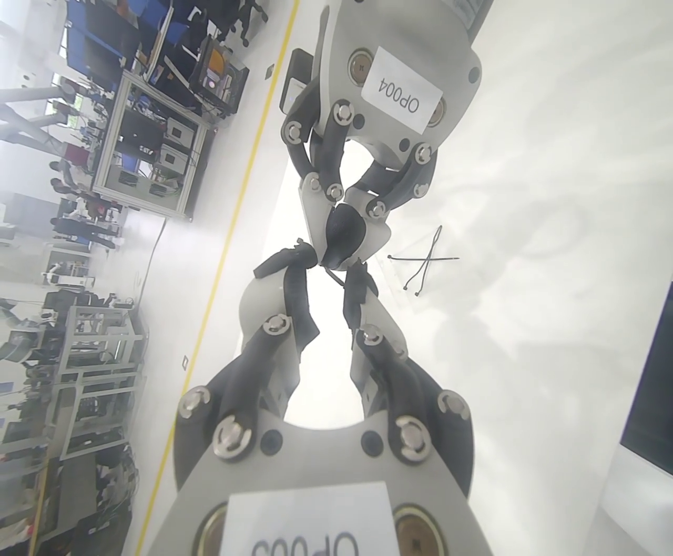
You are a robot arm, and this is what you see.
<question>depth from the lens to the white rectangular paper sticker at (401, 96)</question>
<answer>4.1 inches</answer>
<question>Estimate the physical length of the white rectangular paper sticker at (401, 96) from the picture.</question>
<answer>1.4 inches</answer>
